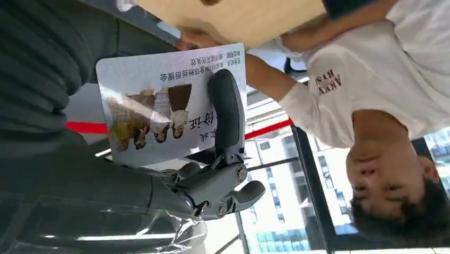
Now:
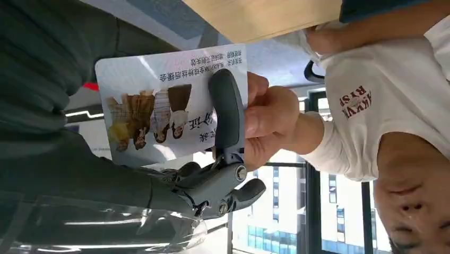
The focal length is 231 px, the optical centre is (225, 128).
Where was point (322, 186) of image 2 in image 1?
[319, 172]
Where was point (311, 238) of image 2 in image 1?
[320, 228]
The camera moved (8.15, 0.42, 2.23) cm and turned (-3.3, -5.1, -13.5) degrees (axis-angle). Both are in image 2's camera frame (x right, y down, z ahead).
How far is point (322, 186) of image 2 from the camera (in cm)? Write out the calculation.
Match in image 1: (319, 172)
Lens distortion: small
Corrected for the turn = (319, 172) rotated by (3.3, 5.1, 13.5) degrees = (331, 184)
Shift in x = 331 - 322 = 9 px, too small to triangulate
Estimated depth ≈ 321.8 cm
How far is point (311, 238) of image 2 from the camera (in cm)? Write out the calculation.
Match in image 1: (320, 228)
Lens distortion: small
Corrected for the turn = (320, 228) rotated by (3.3, 5.1, 13.5) degrees = (317, 238)
Shift in x = 317 - 311 = 6 px, too small to triangulate
Estimated depth ≈ 313.9 cm
